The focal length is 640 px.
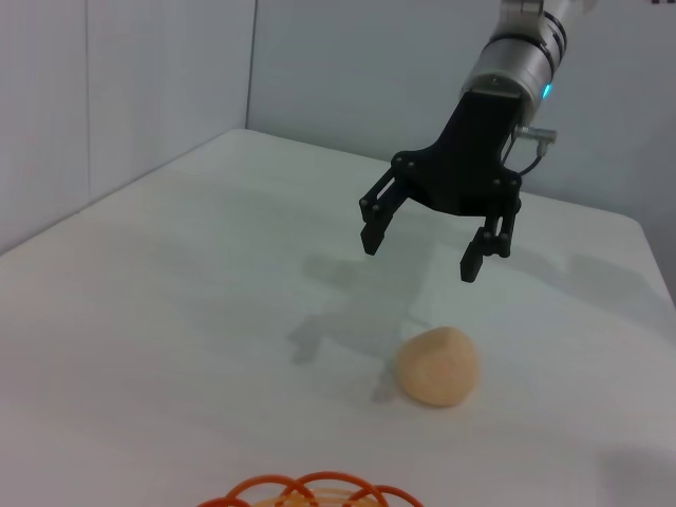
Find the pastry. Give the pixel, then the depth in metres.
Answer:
(438, 365), 0.444 metres

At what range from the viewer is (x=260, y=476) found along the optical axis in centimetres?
37.2

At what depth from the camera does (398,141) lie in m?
0.928

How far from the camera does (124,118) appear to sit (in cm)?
66.1

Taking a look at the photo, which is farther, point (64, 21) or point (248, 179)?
point (248, 179)

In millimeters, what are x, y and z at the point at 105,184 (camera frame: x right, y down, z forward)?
(-231, -74, 664)

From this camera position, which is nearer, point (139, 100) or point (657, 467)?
point (657, 467)

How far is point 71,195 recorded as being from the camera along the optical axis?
61.5 centimetres

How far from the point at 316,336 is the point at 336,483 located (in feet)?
0.492

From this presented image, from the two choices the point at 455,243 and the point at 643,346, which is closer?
the point at 643,346

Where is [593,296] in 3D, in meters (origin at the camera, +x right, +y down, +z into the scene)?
(0.264, 0.040, 0.653)

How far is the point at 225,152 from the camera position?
2.829 feet

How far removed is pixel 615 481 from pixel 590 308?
24.0 centimetres

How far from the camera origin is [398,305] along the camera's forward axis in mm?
574

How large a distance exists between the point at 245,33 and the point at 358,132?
0.679 feet

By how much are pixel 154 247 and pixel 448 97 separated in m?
0.480

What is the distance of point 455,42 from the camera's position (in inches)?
33.55

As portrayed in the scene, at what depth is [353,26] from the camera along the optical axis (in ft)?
2.875
